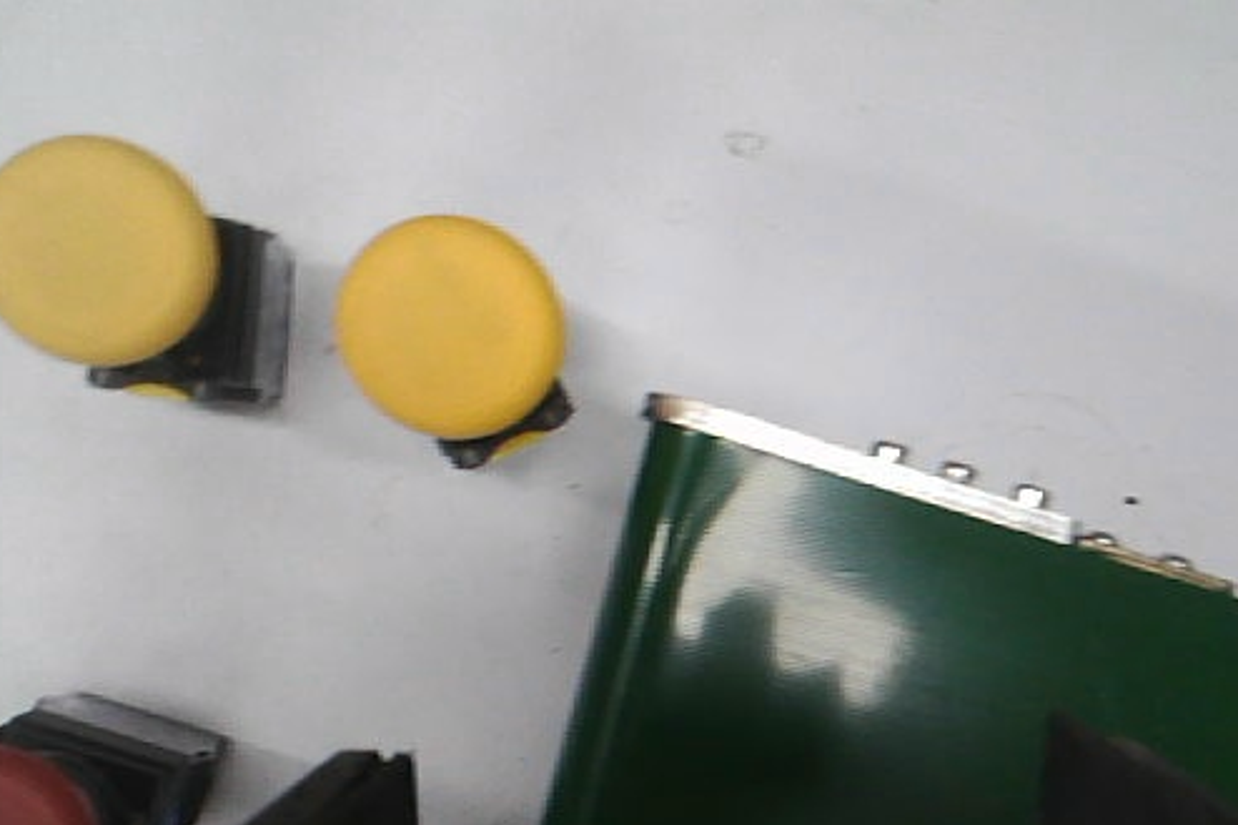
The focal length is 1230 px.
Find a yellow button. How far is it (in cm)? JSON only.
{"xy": [91, 234], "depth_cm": 20.4}
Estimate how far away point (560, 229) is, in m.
0.285
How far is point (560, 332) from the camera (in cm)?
21.6
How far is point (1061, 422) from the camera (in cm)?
29.6
